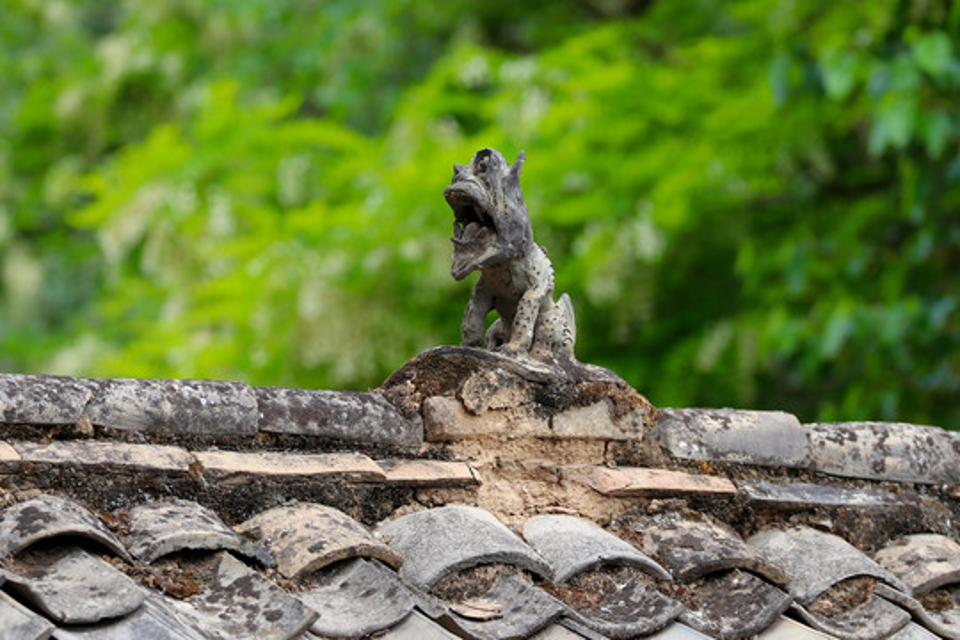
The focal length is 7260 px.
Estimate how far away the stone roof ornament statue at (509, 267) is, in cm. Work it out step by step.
Edge pixels: (486, 147), (519, 355)
Real span ~ 25.7 cm
Apparent span = sqrt((519 - 486)**2 + (355 - 147)**2) = 211 px
Depth = focal length * real span / apparent span = 7260 * 25.7 / 211 = 884.3 cm
